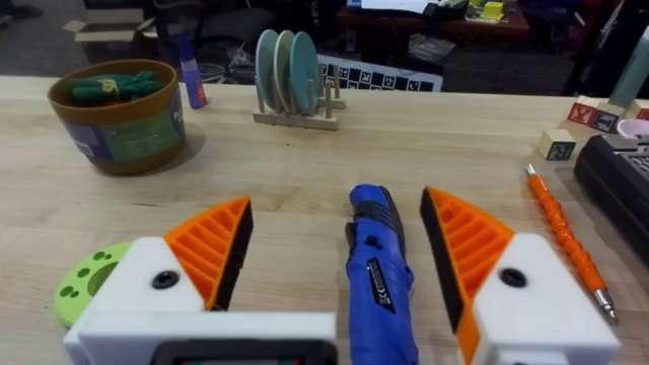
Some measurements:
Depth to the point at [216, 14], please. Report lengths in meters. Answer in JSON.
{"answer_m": 2.148}
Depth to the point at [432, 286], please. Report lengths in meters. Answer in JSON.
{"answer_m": 0.333}
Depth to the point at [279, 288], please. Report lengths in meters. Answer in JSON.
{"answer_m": 0.332}
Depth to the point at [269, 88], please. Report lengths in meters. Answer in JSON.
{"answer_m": 0.513}
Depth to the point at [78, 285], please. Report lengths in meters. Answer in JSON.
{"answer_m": 0.310}
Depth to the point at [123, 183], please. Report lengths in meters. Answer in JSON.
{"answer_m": 0.447}
